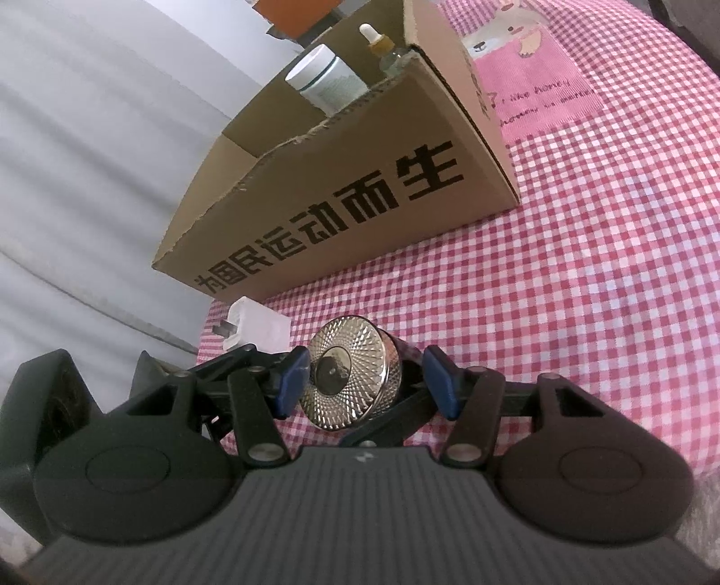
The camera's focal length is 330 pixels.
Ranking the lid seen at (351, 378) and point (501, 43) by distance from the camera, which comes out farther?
Point (501, 43) is the farther one.
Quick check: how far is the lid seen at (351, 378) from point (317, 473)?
approx 8.7cm
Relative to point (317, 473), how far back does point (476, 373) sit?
I'd say 4.5cm.
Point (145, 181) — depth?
112.8cm.
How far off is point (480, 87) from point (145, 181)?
Straight line: 135.7cm.
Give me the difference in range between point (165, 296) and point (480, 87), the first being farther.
It's 91.6cm deeper.
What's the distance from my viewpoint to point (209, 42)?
About 110.9cm.
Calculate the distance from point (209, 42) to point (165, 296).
approx 111.4cm
